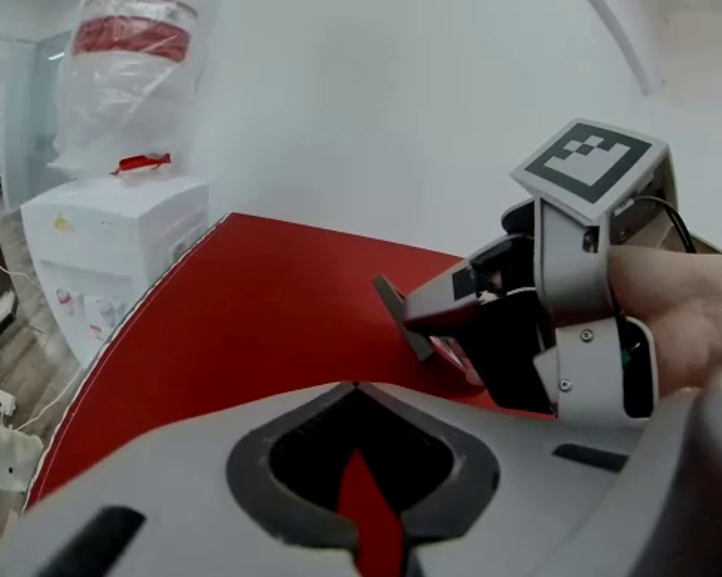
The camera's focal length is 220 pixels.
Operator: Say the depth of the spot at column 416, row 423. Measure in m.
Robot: Somewhere near 0.074 meters.
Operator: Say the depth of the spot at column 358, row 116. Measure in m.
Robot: Somewhere near 0.469 meters.
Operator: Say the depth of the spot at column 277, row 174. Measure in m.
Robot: Somewhere near 0.506 meters.
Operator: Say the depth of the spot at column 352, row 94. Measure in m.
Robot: Somewhere near 0.435 meters.
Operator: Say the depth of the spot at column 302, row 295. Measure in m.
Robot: Somewhere near 0.326 meters.
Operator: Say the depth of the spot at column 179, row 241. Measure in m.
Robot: Somewhere near 0.353 meters.
